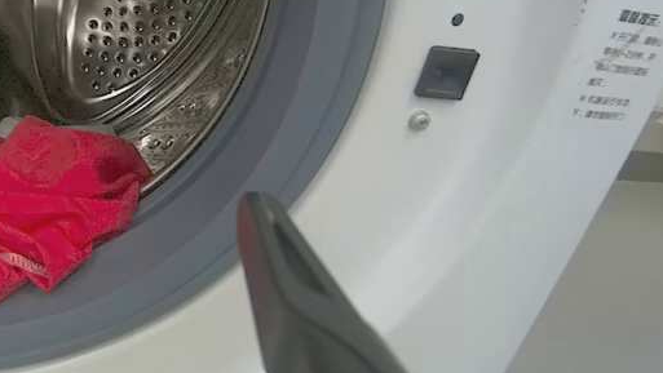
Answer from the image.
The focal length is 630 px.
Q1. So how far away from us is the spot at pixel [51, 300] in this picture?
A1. approximately 0.270 metres

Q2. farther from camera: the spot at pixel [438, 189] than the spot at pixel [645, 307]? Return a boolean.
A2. false

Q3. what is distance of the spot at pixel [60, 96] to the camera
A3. approximately 0.554 metres

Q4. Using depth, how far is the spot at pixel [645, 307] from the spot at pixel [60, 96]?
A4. approximately 0.943 metres

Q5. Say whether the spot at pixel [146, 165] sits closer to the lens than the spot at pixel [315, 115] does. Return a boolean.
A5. false

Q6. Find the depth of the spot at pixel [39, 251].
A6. approximately 0.276 metres

